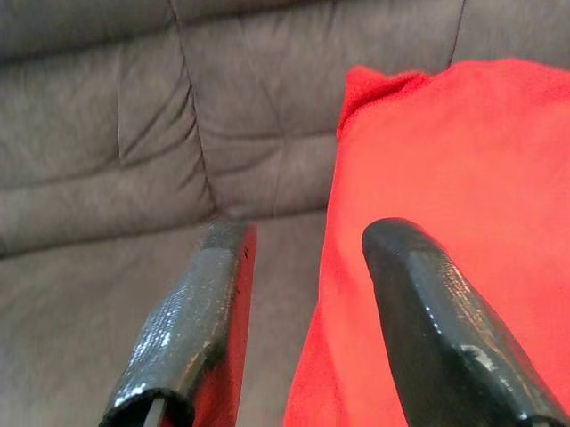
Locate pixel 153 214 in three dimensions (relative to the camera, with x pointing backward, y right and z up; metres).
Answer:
(-0.640, -0.237, -0.009)

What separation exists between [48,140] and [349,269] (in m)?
0.55

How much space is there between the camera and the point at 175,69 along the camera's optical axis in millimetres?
577

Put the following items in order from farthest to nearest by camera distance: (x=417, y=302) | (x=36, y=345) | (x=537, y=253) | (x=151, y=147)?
(x=151, y=147)
(x=36, y=345)
(x=537, y=253)
(x=417, y=302)

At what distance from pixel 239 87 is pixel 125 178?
25.3cm

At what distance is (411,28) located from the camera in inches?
20.30

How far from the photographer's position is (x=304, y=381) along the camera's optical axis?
33.8cm

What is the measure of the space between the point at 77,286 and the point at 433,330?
2.058 feet

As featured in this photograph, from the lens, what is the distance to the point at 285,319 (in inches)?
17.59

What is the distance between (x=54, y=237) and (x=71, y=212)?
2.66 inches

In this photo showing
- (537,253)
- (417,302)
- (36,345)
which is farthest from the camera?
(36,345)

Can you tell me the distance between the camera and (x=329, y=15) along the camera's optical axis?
52.3 centimetres

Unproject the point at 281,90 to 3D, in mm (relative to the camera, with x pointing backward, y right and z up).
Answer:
(-556, -10, 183)

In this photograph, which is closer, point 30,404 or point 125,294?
point 30,404

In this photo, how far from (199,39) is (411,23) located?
1.025ft

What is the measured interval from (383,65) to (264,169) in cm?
24.2

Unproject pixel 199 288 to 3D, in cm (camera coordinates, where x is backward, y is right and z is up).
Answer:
(-6.4, -1.6, -1.4)

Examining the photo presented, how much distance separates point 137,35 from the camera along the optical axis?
0.56 metres

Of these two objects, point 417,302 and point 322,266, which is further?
point 322,266

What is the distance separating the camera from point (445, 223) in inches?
14.09

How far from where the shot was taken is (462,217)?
0.36 metres

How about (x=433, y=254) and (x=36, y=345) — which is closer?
(x=433, y=254)

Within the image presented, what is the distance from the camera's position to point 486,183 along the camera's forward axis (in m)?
0.39
